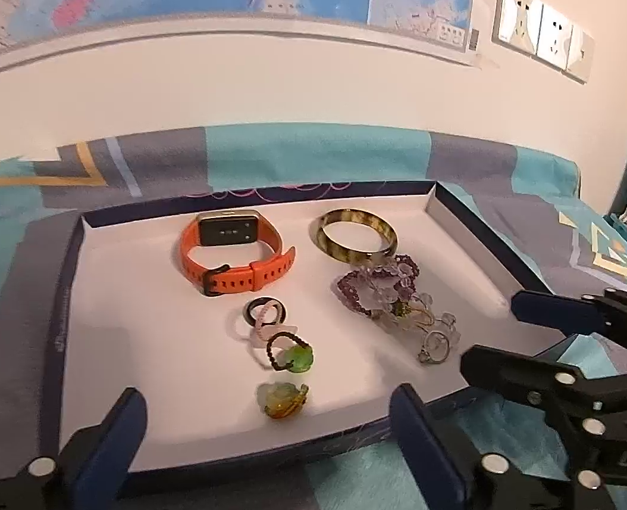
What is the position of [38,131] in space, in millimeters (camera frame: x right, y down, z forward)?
(-253, -127, 261)

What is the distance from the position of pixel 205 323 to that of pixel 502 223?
304 mm

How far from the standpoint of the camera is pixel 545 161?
1.620ft

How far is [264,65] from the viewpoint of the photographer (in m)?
0.314

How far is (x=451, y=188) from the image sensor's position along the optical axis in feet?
1.196

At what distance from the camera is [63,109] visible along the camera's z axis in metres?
0.262

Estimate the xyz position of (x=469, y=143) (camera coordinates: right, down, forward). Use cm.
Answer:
(20.5, -14.7, 43.1)

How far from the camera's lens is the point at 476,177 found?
1.484 feet

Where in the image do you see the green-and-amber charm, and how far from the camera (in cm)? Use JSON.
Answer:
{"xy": [283, 399], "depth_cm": 15.5}

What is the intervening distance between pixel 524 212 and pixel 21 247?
0.499 m

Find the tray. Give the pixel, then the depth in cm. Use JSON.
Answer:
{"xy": [62, 291], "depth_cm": 16.3}

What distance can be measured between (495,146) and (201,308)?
0.444 metres

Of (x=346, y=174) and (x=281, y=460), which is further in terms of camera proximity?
(x=346, y=174)

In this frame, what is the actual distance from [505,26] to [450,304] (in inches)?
14.95

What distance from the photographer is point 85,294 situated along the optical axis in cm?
19.4

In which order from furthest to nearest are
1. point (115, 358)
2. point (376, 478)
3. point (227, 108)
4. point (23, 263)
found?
point (227, 108), point (23, 263), point (115, 358), point (376, 478)

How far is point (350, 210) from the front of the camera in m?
0.292

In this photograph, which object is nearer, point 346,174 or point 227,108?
point 227,108

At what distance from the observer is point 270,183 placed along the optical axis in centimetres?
35.9
